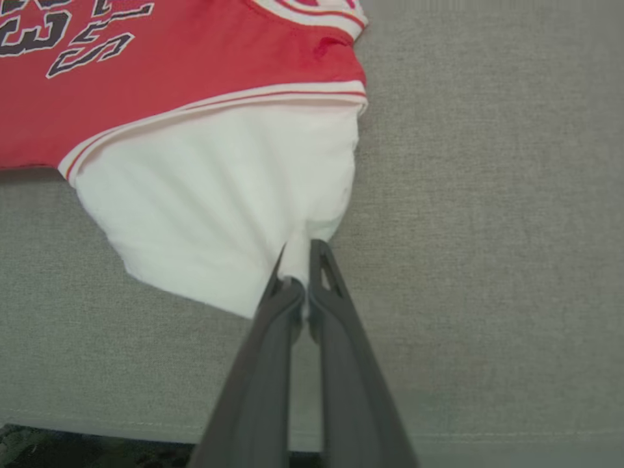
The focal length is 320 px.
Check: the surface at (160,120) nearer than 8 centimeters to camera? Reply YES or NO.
NO
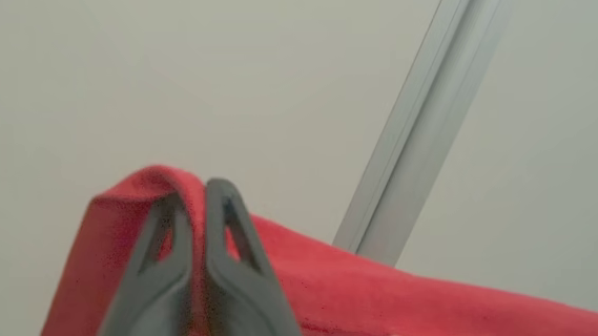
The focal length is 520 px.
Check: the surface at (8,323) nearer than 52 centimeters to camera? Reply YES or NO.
YES
